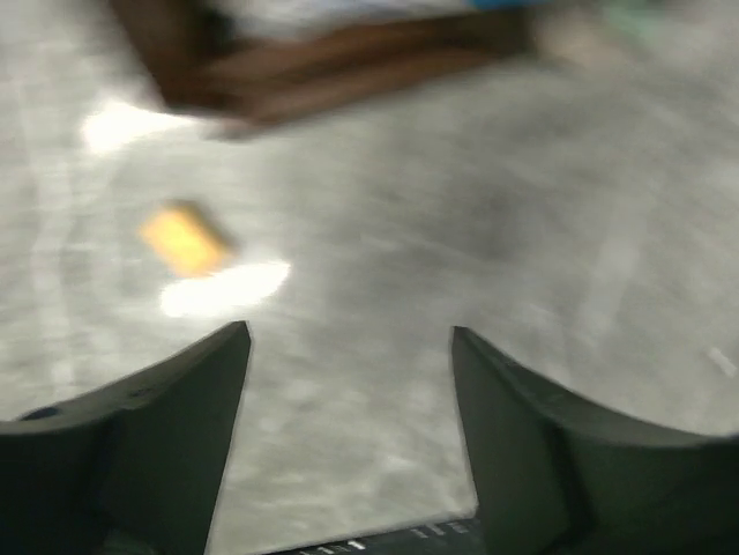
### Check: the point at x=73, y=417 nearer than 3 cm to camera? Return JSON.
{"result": false}

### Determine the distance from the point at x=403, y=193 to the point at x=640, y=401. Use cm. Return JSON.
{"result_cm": 18.4}

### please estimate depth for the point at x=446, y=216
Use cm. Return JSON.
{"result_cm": 22.2}

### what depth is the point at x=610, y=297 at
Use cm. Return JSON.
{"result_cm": 23.7}

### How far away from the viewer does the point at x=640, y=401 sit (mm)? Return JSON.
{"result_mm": 259}

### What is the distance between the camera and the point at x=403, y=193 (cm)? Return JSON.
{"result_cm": 21.8}

